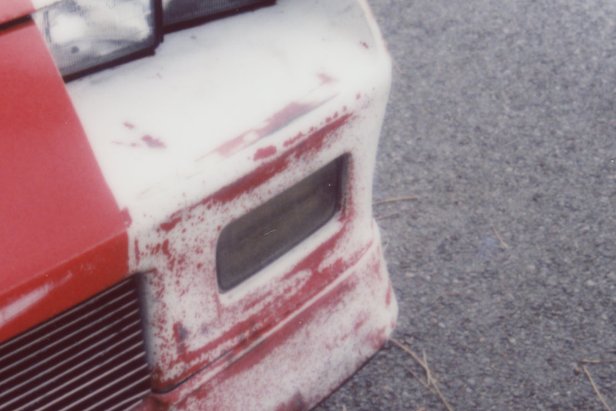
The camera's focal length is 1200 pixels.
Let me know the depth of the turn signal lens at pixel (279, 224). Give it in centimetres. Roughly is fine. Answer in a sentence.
The turn signal lens at pixel (279, 224) sits 137 centimetres from the camera.
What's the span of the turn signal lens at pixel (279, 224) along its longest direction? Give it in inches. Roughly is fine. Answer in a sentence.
The length of the turn signal lens at pixel (279, 224) is about 7 inches.
